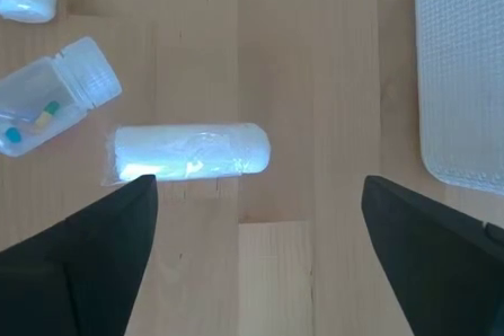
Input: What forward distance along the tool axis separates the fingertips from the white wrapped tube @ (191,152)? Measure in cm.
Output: Roughly 7.4 centimeters ahead of the tips.
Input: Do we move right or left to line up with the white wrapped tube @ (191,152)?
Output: Confirmed: left.
